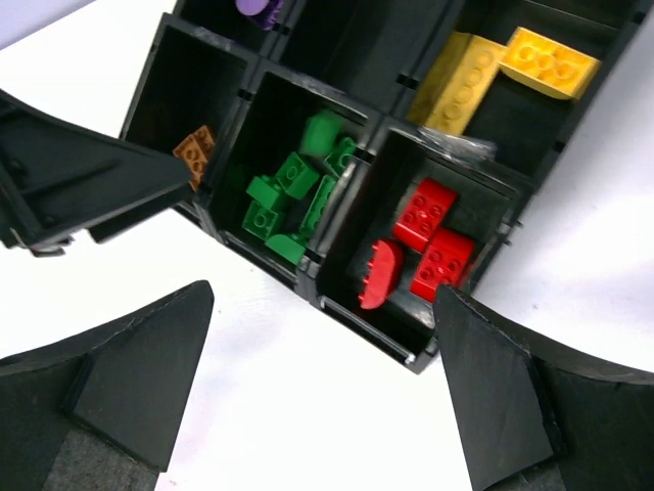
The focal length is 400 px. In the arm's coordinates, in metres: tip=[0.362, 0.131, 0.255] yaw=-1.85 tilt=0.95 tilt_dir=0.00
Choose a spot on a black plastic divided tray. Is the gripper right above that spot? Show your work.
Black plastic divided tray: at (369, 338)
Where the gripper would land: (419, 271)
Error right in the picture ≈ -0.046 m
Error up in the picture ≈ -0.060 m
Picture right, in the arm's axes = (cos(yaw), sin(yaw)) = (cos(-1.85), sin(-1.85)) = (-0.276, -0.961)
Picture up, in the arm's axes = (-sin(yaw), cos(yaw)) = (0.961, -0.276)
Move = error right · picture right + error up · picture up = -0.046 · (-0.276, -0.961) + (-0.060) · (0.961, -0.276) = (-0.045, 0.061) m
Target = tip + move = (0.362, 0.131) + (-0.045, 0.061) = (0.317, 0.192) m
Length of the move = √((-0.045)² + 0.061²) = 0.076 m
Lined up (within 0.02 m)? 0.076 ≥ 0.02, so no
